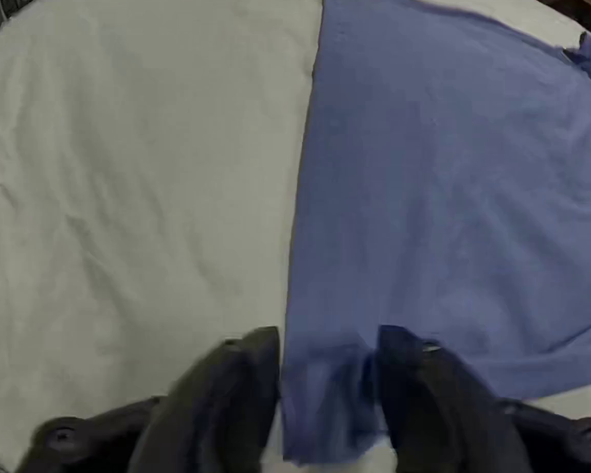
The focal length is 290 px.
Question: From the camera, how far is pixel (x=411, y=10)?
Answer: 10.4in

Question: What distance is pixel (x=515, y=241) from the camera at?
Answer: 6.2in

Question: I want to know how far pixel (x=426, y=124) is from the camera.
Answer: 7.3in

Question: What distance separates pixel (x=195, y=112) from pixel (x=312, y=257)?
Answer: 4.9in

